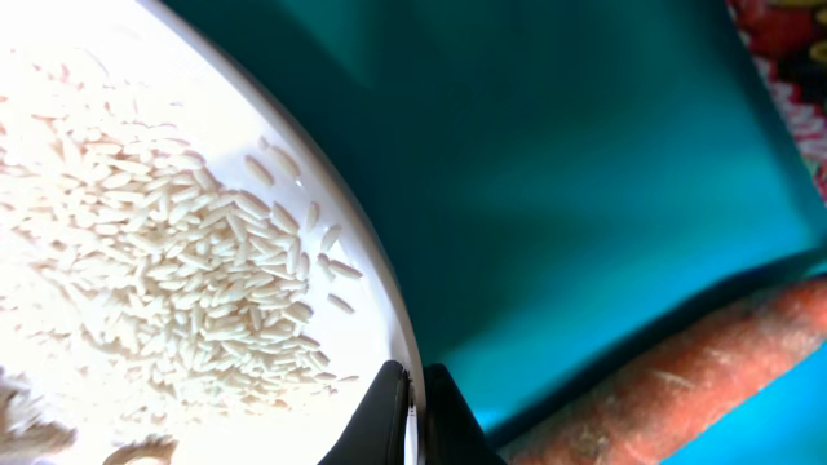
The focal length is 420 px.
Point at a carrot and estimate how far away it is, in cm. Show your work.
Pixel: (648, 411)
Edges: (652, 349), (706, 427)
Size in the image = sqrt((706 - 652)**2 + (427 - 349)**2) = 95 px
Physical size ~ 2.3 cm
Distance from the camera = focal length * physical size / size in the image = 420 * 2.3 / 95 = 10.2 cm
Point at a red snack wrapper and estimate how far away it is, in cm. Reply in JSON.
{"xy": [782, 25], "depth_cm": 6.3}
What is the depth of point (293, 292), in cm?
8.4
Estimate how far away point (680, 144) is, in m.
0.076
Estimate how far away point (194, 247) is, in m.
0.079
